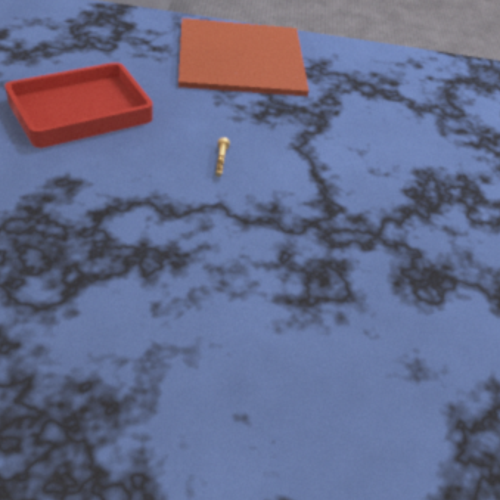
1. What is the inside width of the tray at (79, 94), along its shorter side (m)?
0.05
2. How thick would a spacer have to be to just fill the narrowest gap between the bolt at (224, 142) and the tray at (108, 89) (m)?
0.05
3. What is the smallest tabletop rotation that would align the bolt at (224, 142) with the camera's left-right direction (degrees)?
86
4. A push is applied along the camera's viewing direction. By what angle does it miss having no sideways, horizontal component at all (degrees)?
44
